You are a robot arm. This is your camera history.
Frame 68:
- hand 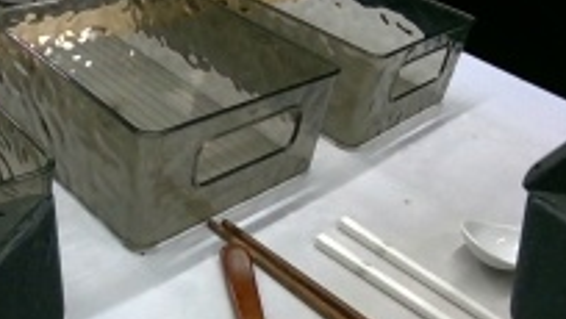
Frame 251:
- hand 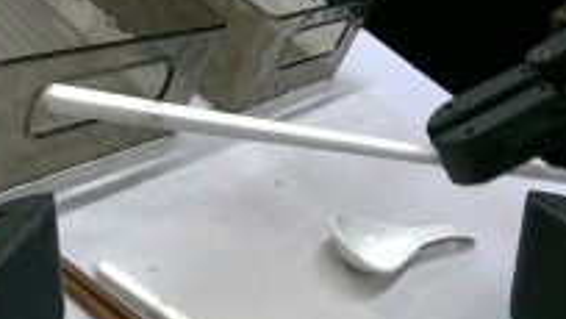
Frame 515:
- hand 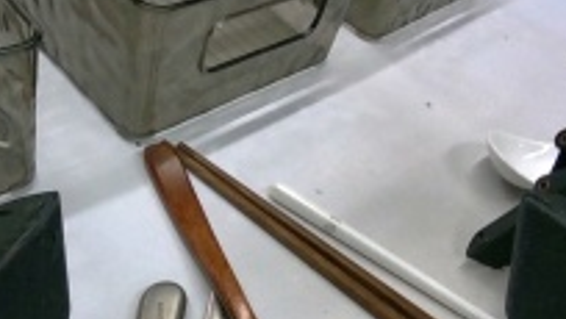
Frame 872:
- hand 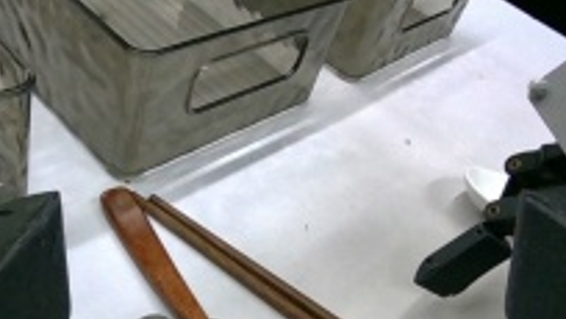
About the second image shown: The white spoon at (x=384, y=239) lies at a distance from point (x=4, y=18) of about 27.3 centimetres.
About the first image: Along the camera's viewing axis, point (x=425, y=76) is 48.5 centimetres out.
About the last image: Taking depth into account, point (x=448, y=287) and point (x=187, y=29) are 24.2 centimetres apart.
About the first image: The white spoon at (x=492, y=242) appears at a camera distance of 38.7 centimetres.
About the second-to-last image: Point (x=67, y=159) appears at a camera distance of 26.9 centimetres.
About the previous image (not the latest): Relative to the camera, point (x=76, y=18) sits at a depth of 27.4 centimetres.
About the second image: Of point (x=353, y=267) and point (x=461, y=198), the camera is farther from point (x=461, y=198).
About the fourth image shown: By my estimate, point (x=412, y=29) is 43.7 centimetres from the camera.
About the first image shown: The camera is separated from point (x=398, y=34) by 55.8 centimetres.
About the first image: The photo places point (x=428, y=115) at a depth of 52.1 centimetres.
